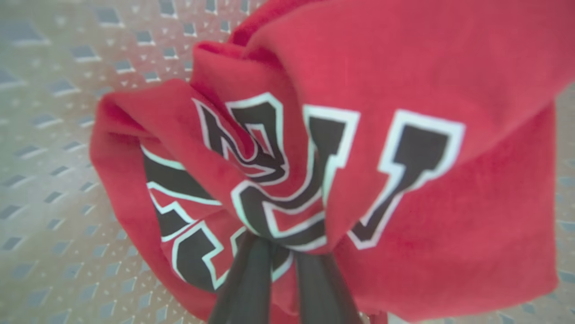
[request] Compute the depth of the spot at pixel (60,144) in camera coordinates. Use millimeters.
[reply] Roughly 96 mm
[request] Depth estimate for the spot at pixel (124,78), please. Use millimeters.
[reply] Roughly 101 mm
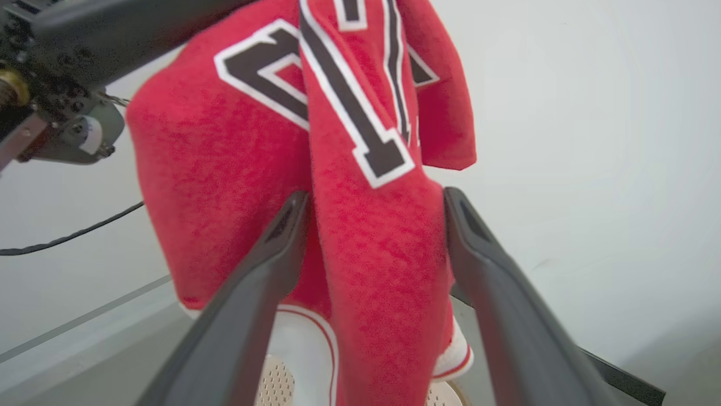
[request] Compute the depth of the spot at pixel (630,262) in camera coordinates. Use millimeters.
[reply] Roughly 497 mm
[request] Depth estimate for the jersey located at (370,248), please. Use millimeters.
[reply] Roughly 93 mm
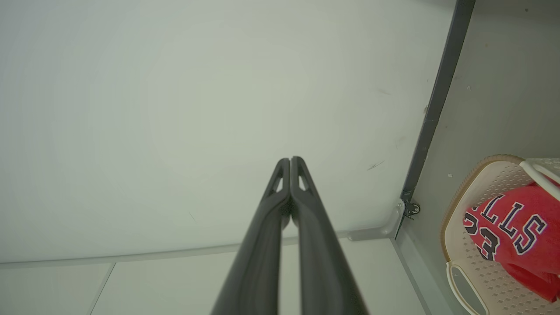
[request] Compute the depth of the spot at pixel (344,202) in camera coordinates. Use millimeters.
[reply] Roughly 806 mm
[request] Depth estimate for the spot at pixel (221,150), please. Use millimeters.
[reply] Roughly 624 mm
